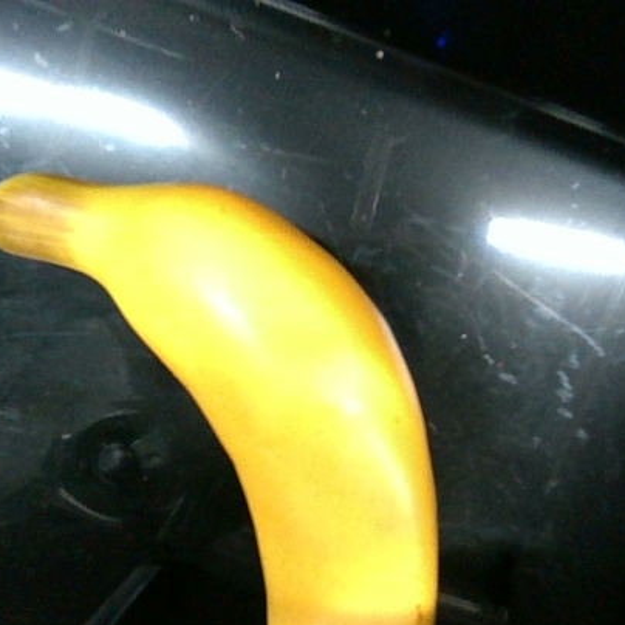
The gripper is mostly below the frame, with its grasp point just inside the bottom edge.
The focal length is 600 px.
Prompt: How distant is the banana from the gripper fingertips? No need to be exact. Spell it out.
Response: Nine centimetres.

